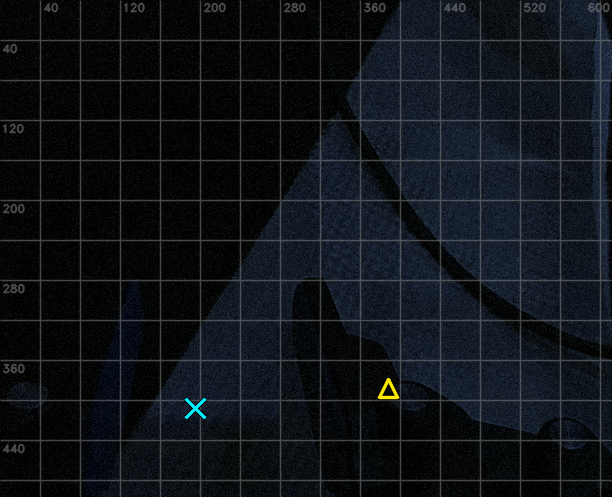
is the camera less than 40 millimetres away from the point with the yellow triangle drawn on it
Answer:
no
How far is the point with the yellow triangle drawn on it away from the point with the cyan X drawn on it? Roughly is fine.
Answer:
roughly 71 millimetres
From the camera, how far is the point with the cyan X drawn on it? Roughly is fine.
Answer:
It's about 141 millimetres away.
